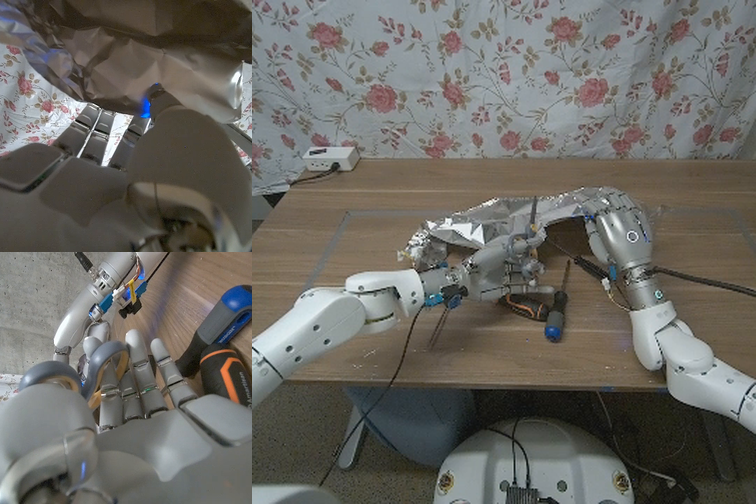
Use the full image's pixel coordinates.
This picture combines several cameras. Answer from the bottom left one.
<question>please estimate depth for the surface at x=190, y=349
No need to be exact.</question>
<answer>21 centimeters</answer>
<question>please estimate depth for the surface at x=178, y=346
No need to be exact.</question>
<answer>28 centimeters</answer>
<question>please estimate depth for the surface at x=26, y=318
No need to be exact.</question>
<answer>79 centimeters</answer>
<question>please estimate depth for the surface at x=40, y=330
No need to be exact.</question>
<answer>84 centimeters</answer>
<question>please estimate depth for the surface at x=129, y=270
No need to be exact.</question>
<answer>27 centimeters</answer>
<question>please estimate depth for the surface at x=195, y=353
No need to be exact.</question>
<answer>20 centimeters</answer>
